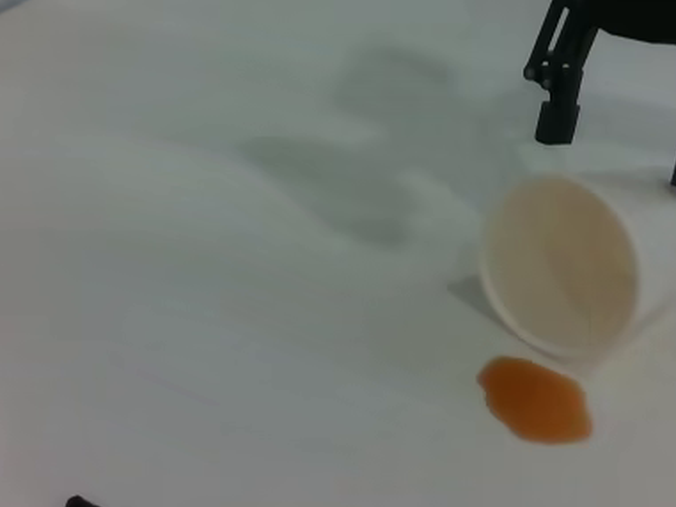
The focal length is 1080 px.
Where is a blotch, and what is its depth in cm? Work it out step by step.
Location: (534, 399)
Edges: (478, 380), (591, 427)
Span in pixels = sqrt((591 - 478)^2 + (427 - 380)^2) = 122 px
True span: about 4.3 cm
Depth = focal length * true span / span in pixels = 1080 * 4.3 / 122 = 38.1 cm
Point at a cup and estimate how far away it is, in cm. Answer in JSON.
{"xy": [573, 265], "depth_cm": 42.3}
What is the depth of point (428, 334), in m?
0.42
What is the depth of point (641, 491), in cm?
36.1
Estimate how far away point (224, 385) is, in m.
0.38
